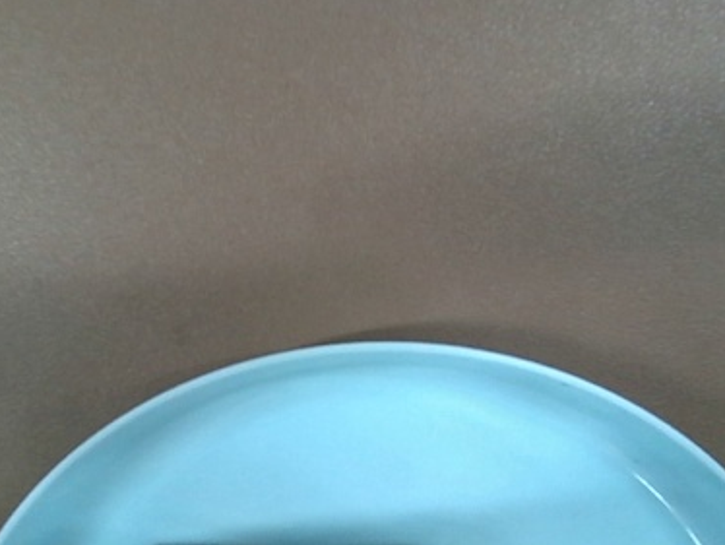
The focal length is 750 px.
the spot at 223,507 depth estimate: 153 mm
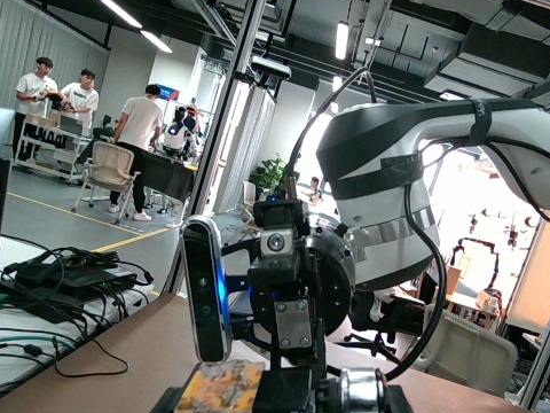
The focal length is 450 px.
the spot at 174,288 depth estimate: 1459 mm
